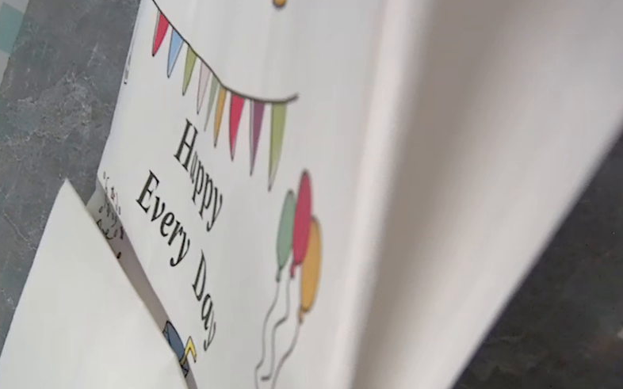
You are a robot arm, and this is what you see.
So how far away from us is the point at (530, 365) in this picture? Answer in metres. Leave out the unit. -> 0.112
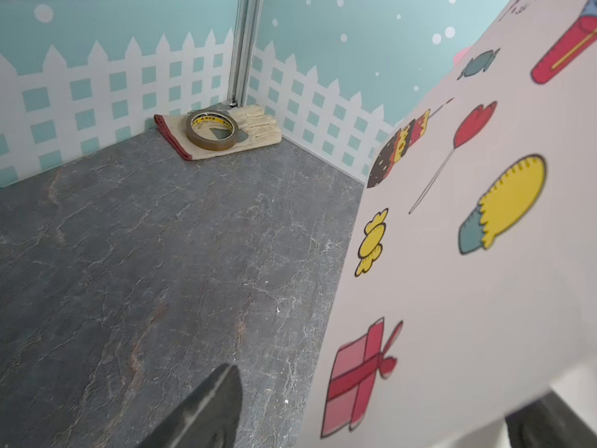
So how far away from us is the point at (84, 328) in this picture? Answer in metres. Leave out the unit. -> 0.428
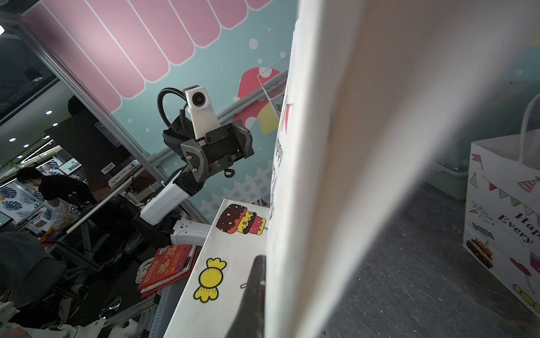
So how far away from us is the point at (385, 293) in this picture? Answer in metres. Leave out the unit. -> 0.427
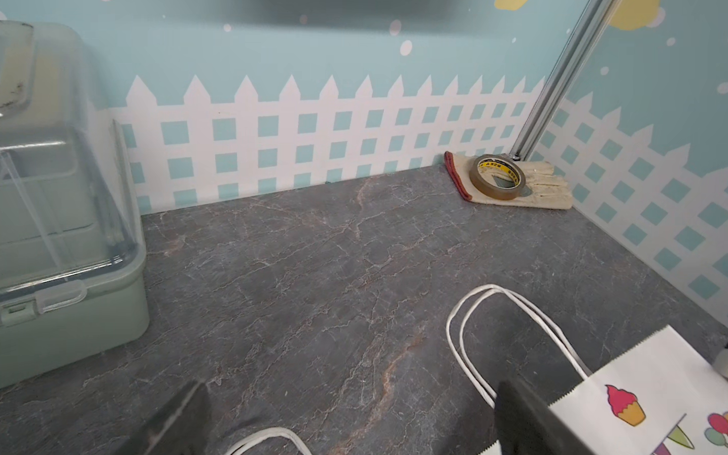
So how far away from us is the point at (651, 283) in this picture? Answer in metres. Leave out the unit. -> 0.558
